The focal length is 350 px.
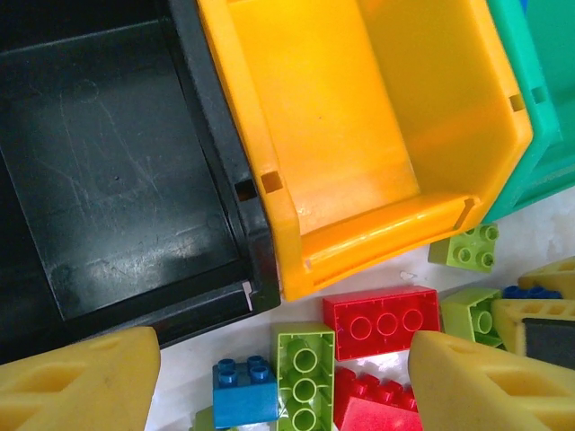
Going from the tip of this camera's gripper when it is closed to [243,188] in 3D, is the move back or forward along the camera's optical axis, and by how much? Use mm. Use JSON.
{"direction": "forward", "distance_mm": 34}

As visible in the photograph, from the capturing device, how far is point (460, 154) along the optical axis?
0.183 metres

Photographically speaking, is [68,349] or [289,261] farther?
[289,261]

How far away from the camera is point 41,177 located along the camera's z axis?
0.603 feet

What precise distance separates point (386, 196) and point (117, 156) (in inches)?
6.24

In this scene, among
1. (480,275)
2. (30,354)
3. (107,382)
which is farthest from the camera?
(480,275)

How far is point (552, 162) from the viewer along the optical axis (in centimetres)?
19.7

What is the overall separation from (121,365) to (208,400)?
144 millimetres

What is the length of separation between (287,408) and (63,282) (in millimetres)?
136

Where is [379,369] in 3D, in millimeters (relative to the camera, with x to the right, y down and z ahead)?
(61, 94, 220)

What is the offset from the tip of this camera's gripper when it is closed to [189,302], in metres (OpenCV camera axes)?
(-0.042, 0.003, 0.062)

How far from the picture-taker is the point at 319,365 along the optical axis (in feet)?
0.658

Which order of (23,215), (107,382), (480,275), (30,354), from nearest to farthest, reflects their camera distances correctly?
1. (107,382)
2. (30,354)
3. (23,215)
4. (480,275)

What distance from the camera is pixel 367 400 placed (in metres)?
0.185

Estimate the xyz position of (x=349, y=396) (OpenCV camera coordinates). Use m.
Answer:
(0.035, 0.093, 0.184)

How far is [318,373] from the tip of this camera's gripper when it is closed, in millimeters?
121

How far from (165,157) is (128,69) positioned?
0.053 m

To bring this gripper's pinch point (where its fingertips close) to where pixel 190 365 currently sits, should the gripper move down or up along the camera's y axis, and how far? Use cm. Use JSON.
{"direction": "down", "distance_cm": 4.8}

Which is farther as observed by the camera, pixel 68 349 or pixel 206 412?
pixel 206 412

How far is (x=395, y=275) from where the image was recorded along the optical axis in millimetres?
224

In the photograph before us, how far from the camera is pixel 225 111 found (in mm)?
127

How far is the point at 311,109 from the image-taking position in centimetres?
21.2

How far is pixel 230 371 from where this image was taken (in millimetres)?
181

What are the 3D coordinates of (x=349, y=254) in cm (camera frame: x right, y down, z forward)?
(3.3, 1.8, 17.3)

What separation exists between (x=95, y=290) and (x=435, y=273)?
0.204 metres

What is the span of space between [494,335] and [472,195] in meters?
0.086

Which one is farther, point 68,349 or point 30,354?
point 30,354
